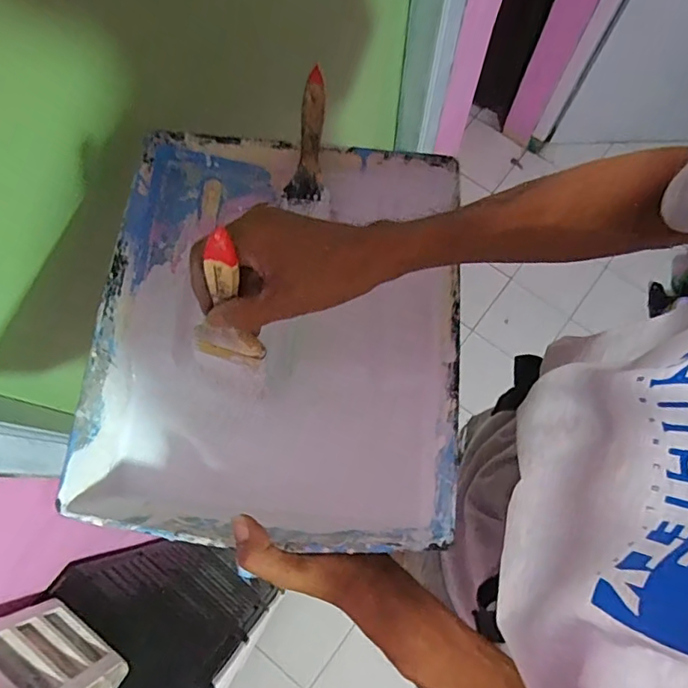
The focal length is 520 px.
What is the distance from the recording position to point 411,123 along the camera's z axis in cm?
112.8

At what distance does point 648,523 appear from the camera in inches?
10.35

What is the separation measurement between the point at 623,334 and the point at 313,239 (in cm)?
25.6

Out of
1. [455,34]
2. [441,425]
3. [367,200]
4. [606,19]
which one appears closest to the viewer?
[441,425]

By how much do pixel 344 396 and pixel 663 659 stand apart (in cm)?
28.3

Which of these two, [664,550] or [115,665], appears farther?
[115,665]

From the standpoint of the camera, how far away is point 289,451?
0.448 m

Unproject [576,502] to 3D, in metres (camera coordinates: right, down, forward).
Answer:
(0.145, 0.099, 0.325)

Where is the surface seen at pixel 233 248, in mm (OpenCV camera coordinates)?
(-68, -58, 319)

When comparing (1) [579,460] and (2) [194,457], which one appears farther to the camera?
(2) [194,457]

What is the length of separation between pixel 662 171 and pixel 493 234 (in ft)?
0.396

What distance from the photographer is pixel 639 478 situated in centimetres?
27.8

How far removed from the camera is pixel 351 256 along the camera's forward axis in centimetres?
33.3

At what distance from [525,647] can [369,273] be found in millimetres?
251

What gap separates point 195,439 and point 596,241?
0.357 meters

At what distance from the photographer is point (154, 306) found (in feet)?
1.534

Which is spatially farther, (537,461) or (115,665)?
(115,665)

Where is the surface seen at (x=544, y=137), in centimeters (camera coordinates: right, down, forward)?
(99.6, -102.6, 258.1)

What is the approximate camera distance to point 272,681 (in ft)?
6.337

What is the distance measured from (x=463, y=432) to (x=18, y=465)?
65.4 cm

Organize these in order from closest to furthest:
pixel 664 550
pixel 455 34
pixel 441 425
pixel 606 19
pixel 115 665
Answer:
pixel 664 550, pixel 441 425, pixel 115 665, pixel 455 34, pixel 606 19

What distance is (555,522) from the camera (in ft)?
1.105

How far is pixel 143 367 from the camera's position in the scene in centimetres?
45.2
